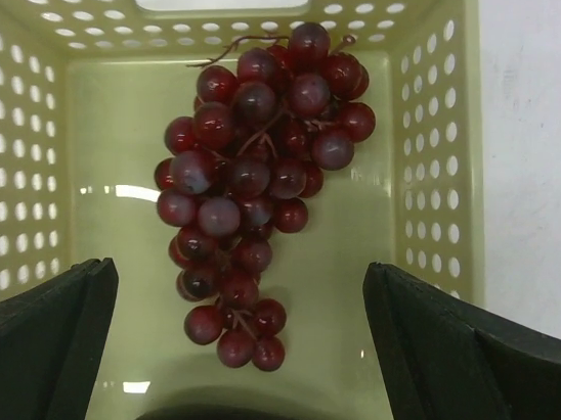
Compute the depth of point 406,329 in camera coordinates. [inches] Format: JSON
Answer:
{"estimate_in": 4.5}
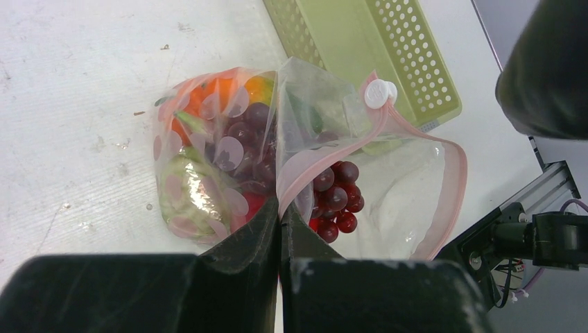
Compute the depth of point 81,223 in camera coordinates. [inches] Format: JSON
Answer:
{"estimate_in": 12.2}
